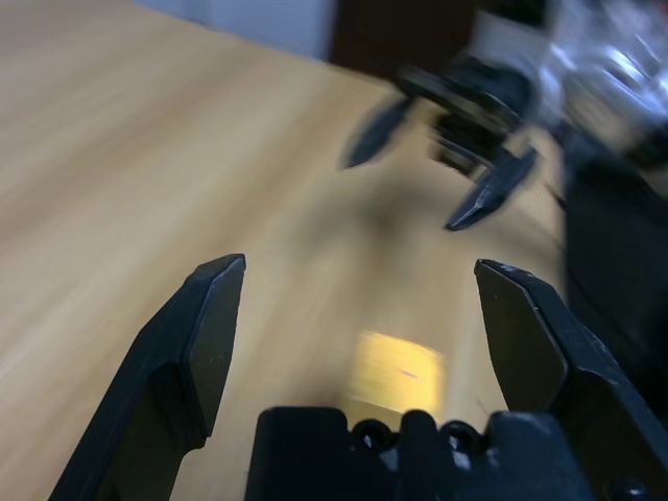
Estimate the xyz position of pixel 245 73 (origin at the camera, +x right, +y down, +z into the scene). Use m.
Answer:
(-0.137, -0.280, 0.637)

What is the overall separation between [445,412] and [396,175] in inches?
11.45

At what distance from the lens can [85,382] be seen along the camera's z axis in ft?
0.942

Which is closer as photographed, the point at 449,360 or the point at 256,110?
the point at 449,360

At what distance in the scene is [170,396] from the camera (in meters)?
0.078

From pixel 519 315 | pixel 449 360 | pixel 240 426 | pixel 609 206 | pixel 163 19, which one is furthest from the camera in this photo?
pixel 163 19

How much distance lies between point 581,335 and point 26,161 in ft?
1.725

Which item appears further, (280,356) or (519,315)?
(280,356)

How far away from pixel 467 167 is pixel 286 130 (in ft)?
0.937

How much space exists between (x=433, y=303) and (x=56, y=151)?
432mm

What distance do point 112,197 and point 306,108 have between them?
0.295m

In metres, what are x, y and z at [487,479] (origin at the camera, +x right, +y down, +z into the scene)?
(0.023, 0.033, 0.061)

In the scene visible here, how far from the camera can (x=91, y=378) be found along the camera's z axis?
0.949 feet

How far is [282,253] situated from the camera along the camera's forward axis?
0.395 meters

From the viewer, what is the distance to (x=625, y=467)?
71mm

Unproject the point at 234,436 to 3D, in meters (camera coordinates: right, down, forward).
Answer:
(-0.067, 0.123, 0.277)

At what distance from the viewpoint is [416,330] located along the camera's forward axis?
35.6 centimetres

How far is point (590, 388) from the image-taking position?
79 millimetres

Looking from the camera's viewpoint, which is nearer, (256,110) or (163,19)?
(256,110)

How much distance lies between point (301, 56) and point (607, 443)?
0.740 m

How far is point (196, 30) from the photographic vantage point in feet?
2.379

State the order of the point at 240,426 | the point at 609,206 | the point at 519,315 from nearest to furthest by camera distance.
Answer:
the point at 519,315
the point at 240,426
the point at 609,206

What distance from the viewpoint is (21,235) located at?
36.6 cm
